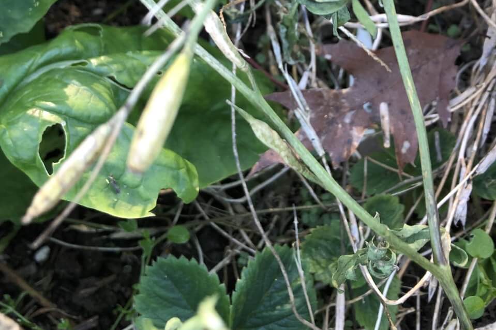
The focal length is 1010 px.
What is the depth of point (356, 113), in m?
0.530
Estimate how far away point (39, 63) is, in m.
0.522
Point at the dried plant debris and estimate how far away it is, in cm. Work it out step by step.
Position in the image: (377, 95)
Opposite edges: (255, 168), (459, 52)
Span in the image = √((459 - 255)² + (168 - 52)²) = 235 px
Physical span ≈ 12.4 cm
Depth = focal length × physical span / span in the image = 1010 × 12.4 / 235 = 53.3 cm
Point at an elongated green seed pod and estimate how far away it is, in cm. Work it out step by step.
Position in the image: (158, 115)
Opposite edges: (133, 172), (188, 51)
Span in the image = √((188 - 133)² + (172 - 51)²) = 133 px
Physical span ≈ 4.3 cm
Depth = focal length × physical span / span in the image = 1010 × 4.3 / 133 = 32.7 cm
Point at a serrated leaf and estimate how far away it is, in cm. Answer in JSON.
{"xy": [271, 299], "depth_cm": 51.6}
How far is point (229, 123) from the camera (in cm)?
54.9
